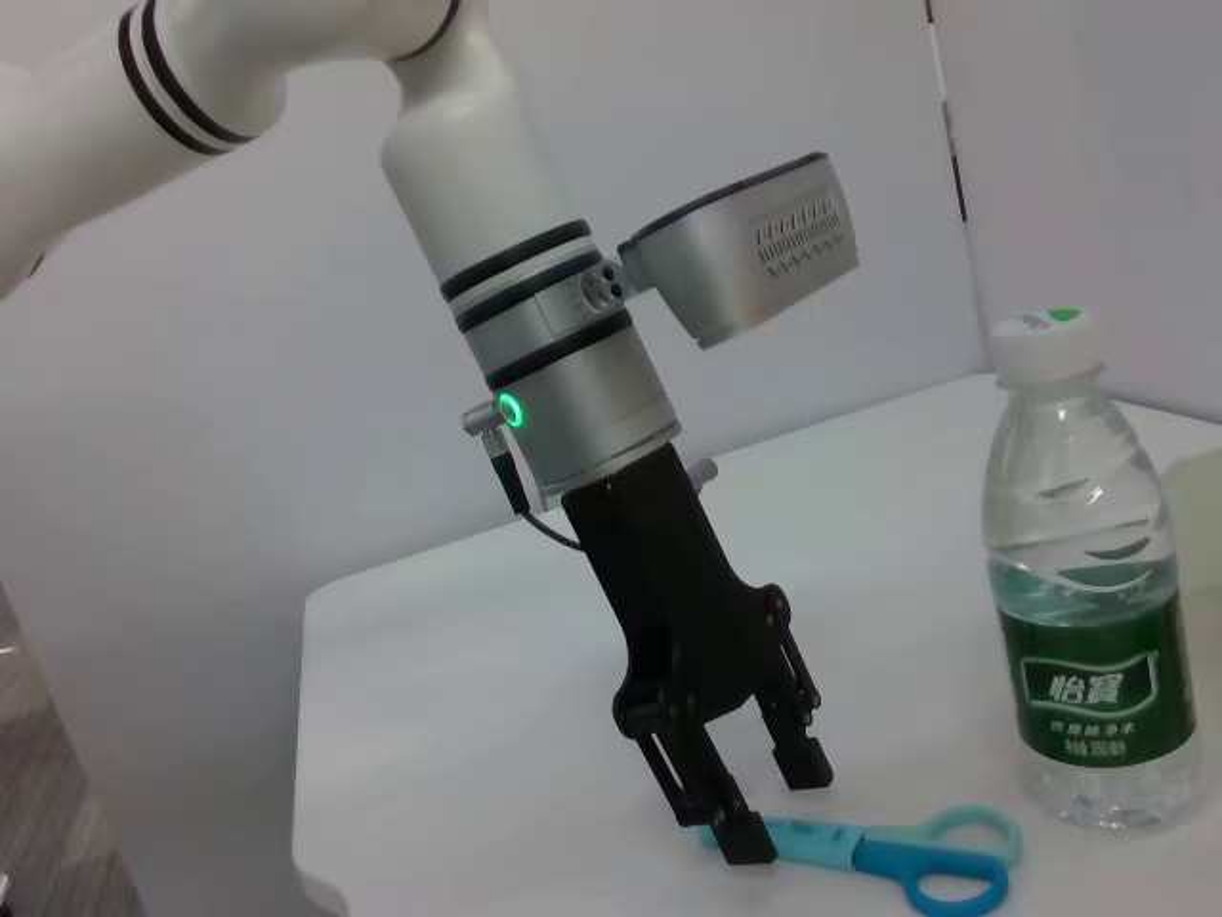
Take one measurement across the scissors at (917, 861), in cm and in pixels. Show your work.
True span ≈ 8.1 cm
Opposite edges: (789, 861), (1018, 861)
Apparent span = 1018 - 789 = 229 px
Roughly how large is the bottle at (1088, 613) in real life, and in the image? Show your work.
True span ≈ 18.0 cm
Opposite edges: (1046, 311), (1119, 827)
Apparent span = √((1119 - 1046)² + (827 - 311)²) = 521 px
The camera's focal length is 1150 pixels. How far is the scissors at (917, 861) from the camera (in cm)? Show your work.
Distance = focal length × true span / apparent span = 1150 × 8.1 / 229 = 40.7 cm
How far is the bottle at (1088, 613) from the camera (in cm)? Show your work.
Distance = focal length × true span / apparent span = 1150 × 18.0 / 521 = 39.7 cm
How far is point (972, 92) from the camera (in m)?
0.904
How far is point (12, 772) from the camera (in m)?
2.509
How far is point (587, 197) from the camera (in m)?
0.905
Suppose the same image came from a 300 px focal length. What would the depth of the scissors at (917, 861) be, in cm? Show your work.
Distance = focal length × true span / apparent span = 300 × 8.1 / 229 = 10.6 cm
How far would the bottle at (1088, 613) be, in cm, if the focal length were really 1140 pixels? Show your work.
Distance = focal length × true span / apparent span = 1140 × 18.0 / 521 = 39.4 cm
